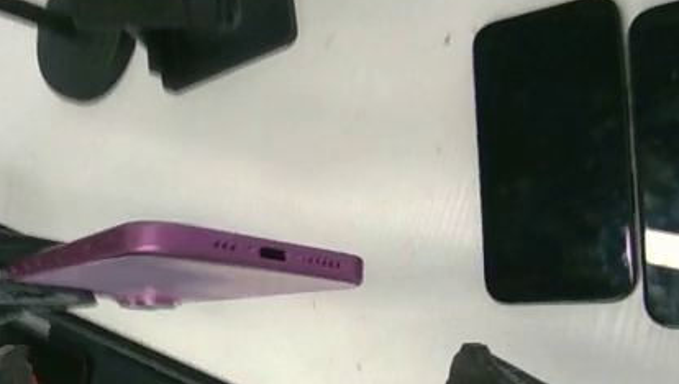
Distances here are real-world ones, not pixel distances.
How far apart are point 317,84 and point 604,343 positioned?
0.727ft

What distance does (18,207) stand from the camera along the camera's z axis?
0.600m

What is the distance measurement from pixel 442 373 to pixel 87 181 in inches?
12.82

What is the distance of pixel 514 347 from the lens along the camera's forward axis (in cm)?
36.8

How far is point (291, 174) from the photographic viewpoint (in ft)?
1.482

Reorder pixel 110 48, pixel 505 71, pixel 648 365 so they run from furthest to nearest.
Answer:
pixel 110 48, pixel 505 71, pixel 648 365

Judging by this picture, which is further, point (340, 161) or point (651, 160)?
point (340, 161)

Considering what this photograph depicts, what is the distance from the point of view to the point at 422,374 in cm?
39.1

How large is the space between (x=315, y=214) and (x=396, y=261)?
0.062 metres

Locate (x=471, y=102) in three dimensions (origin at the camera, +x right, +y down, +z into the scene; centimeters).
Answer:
(6.9, -4.6, 39.7)

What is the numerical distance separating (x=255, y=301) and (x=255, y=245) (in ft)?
0.962

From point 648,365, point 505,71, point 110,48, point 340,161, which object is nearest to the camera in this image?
point 648,365

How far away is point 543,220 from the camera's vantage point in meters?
0.362

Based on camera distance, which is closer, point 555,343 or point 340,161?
point 555,343

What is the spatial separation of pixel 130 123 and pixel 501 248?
0.990 ft

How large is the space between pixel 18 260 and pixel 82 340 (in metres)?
0.330

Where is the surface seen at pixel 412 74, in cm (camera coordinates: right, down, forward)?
(3.9, -6.5, 41.8)

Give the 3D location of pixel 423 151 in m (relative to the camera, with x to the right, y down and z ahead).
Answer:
(0.045, -0.021, 0.407)

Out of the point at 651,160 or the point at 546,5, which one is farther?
the point at 546,5

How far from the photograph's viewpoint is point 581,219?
0.353m

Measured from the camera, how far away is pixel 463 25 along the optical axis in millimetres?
406

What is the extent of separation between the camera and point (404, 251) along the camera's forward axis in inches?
15.98

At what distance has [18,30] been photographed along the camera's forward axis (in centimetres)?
62.3
